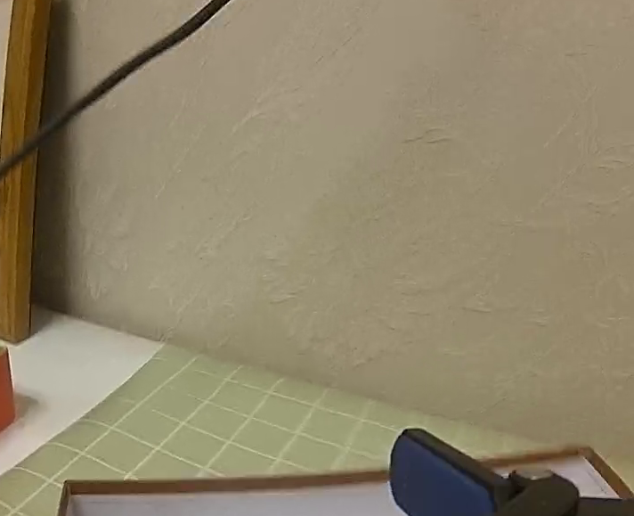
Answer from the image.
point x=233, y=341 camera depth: 0.58 m
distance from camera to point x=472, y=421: 0.52 m
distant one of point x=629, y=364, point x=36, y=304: Point x=36, y=304
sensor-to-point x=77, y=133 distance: 0.57 m
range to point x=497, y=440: 0.49 m
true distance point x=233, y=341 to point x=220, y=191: 0.13 m
